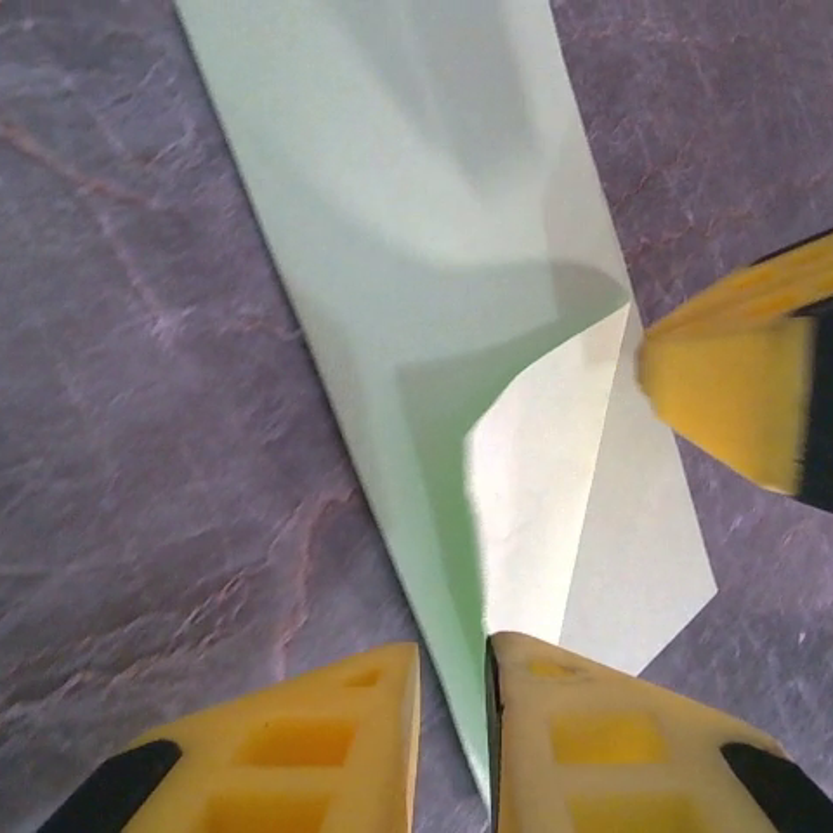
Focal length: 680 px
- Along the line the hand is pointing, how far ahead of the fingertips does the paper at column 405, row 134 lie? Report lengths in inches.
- Approximately 3.4in.
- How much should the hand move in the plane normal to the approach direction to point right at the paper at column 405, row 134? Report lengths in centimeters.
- It's 1.1cm left and 6.3cm up.
